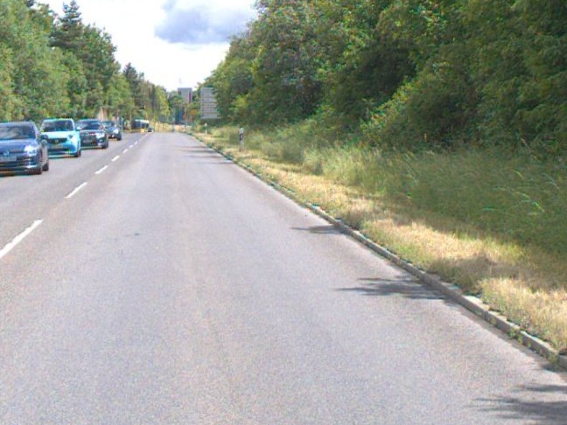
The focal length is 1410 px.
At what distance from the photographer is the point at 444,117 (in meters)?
37.0

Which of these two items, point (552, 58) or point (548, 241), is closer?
point (548, 241)

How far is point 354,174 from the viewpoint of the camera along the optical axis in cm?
3395

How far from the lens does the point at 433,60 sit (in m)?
38.0

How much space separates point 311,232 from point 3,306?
8373mm

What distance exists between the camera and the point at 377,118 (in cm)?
4360

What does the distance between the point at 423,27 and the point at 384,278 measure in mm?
26569

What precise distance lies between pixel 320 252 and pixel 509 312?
571 cm

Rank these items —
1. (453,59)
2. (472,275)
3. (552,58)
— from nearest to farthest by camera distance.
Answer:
(472,275) → (552,58) → (453,59)

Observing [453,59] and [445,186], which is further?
[453,59]

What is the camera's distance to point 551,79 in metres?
23.5

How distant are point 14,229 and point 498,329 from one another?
9.78 m

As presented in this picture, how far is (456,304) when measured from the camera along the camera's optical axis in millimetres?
12002

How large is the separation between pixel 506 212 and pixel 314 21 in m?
38.1

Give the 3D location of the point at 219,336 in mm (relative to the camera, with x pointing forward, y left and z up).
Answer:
(9971, 452, -825)

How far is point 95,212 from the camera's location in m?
22.9

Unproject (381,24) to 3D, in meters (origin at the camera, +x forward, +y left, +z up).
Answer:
(46.37, -3.23, 5.89)

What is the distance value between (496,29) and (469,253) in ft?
60.5

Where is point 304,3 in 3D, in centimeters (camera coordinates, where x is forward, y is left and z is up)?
(5738, -89, 816)

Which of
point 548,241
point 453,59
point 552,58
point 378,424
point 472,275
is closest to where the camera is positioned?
point 378,424

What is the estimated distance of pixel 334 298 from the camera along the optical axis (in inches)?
485

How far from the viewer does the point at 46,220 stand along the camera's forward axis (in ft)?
67.6

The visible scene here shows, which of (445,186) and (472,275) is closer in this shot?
(472,275)
